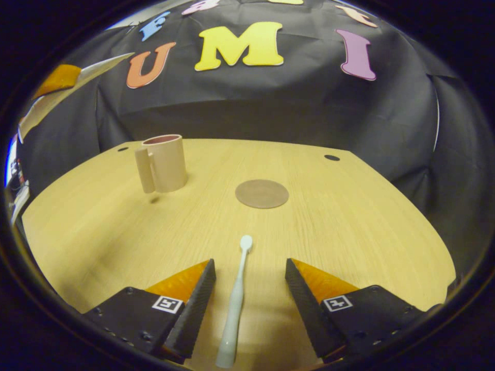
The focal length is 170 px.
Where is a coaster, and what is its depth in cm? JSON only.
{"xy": [261, 194], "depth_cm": 28.1}
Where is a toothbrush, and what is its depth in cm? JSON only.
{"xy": [236, 299], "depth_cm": 11.3}
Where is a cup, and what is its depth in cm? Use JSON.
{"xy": [162, 163], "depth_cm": 23.8}
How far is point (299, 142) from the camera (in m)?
0.591
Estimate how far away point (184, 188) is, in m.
0.285
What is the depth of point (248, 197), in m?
0.269
